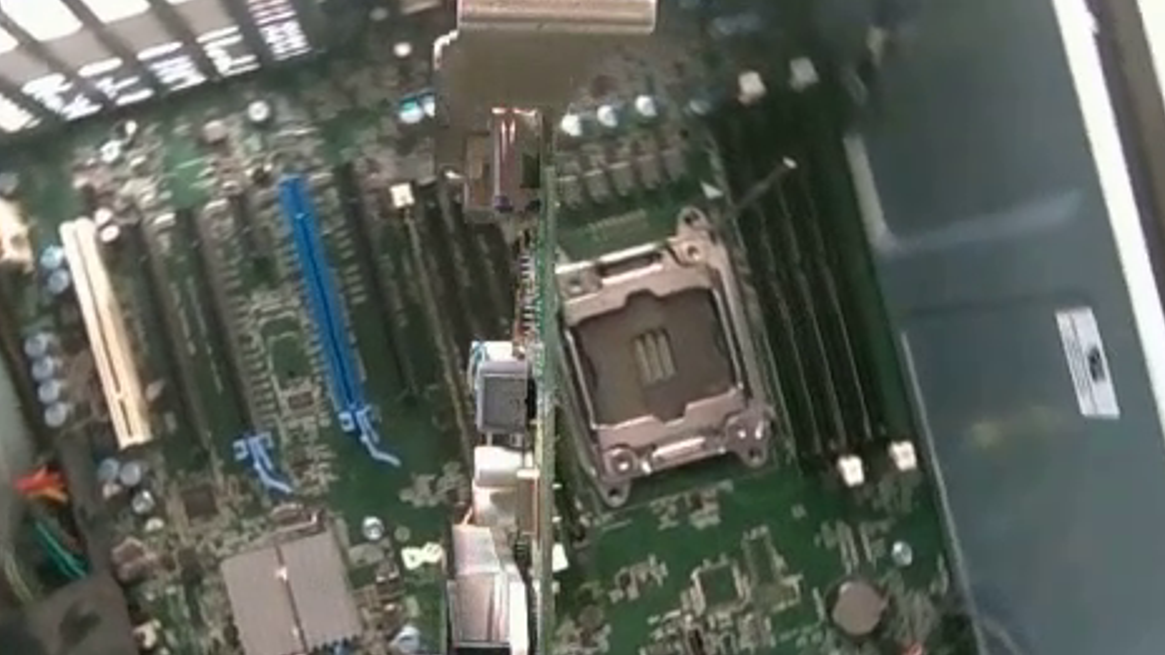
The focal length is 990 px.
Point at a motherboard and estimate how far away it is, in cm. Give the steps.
Location: (267, 312)
Endpoints: (34, 484), (877, 294)
Span in pixels = sqrt((877 - 34)**2 + (484 - 294)**2) = 864 px
Physical span ~ 31.9 cm
Depth = focal length * physical span / span in pixels = 990 * 31.9 / 864 = 36.6 cm
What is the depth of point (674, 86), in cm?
37.8
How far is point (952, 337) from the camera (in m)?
0.34
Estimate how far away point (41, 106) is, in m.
0.35
